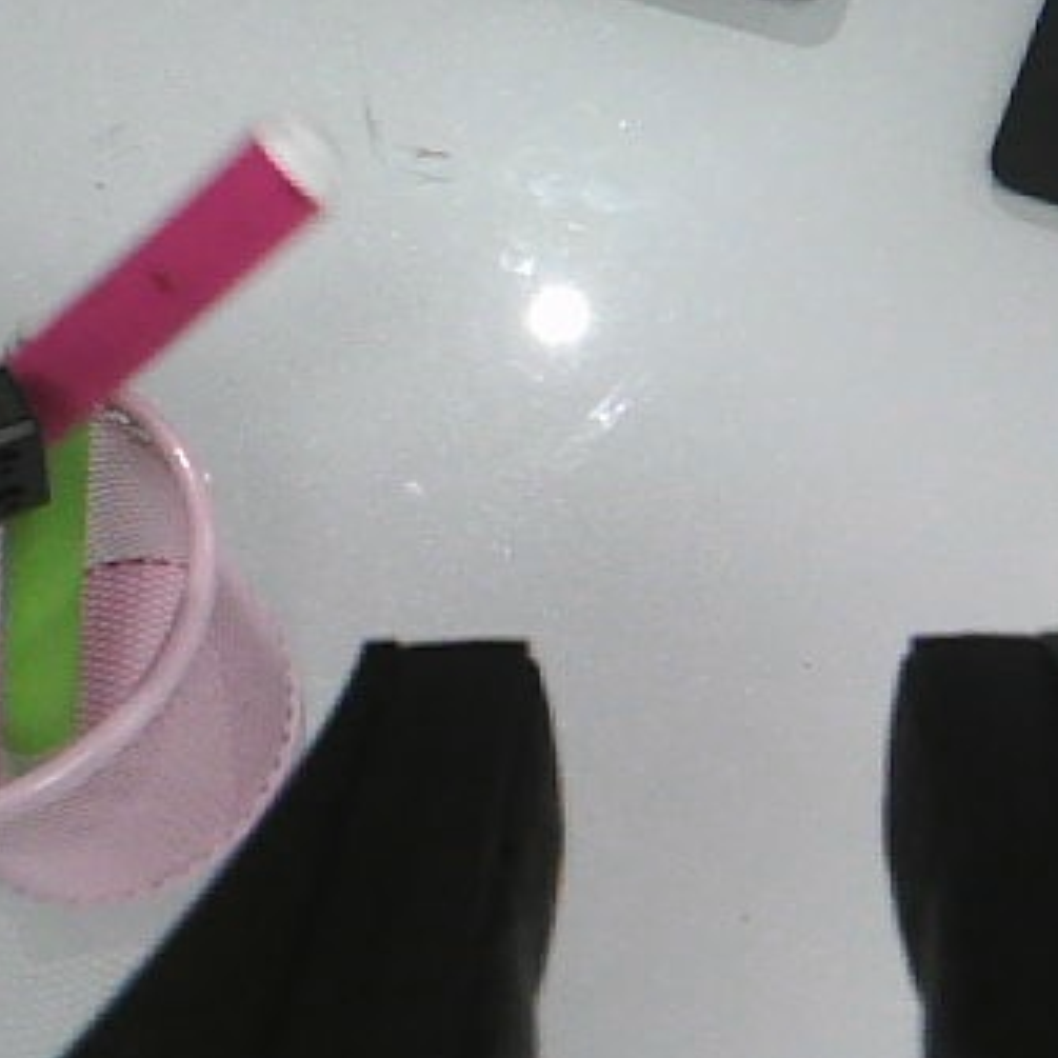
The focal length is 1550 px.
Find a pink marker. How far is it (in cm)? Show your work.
Pixel: (276, 181)
Edges: (143, 242), (204, 310)
Size in the image = √((204 - 143)² + (310 - 242)²) = 91 px
Physical size ≈ 1.3 cm
Distance = focal length × physical size / size in the image = 1550 × 1.3 / 91 = 22.1 cm
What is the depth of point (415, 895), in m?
0.084
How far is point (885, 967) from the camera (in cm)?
34.4
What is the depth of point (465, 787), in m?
0.094
